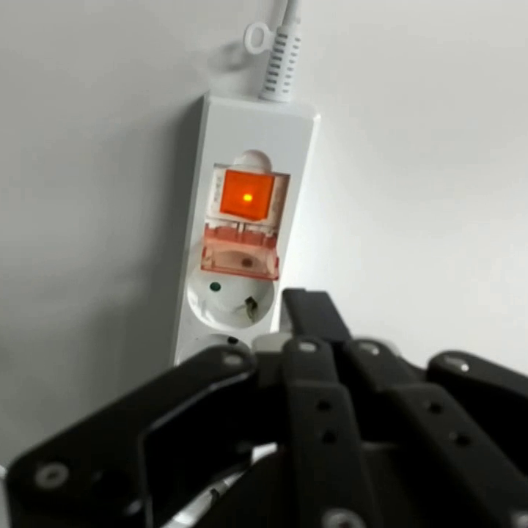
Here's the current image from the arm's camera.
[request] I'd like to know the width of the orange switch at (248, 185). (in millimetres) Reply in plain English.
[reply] For the orange switch at (248, 185), the width is 21 millimetres.
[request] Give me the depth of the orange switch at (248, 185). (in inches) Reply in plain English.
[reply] The orange switch at (248, 185) appears at a camera distance of 9 inches.
